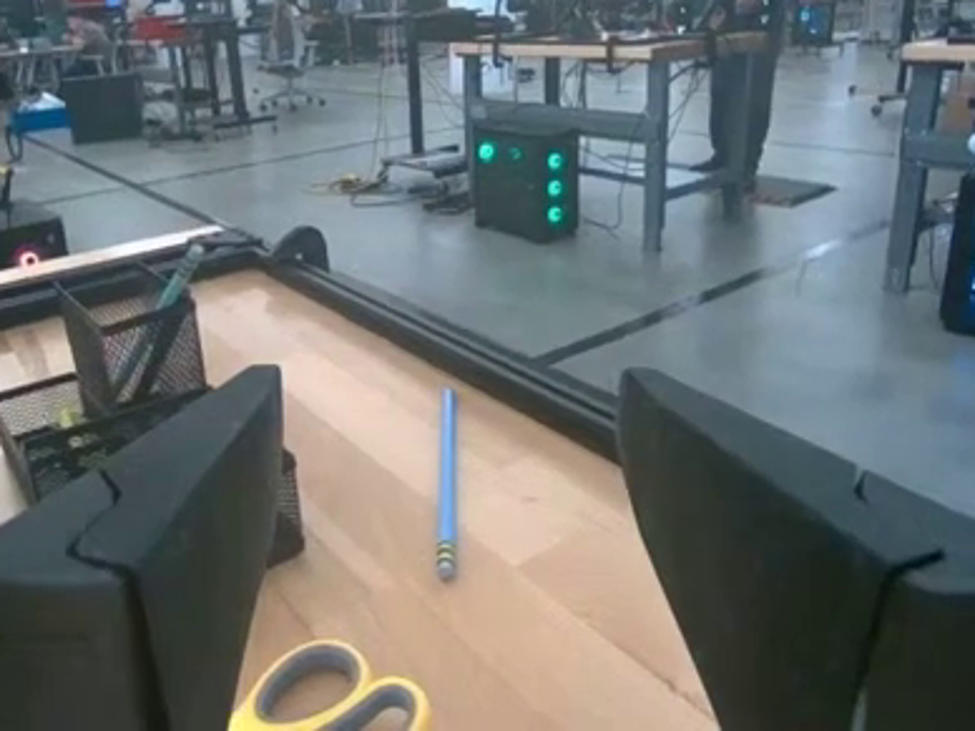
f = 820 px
- Is the blue pencil at pixel (x=451, y=450) less than 460 mm from the gripper's fingertips? Answer yes or no.
- Yes.
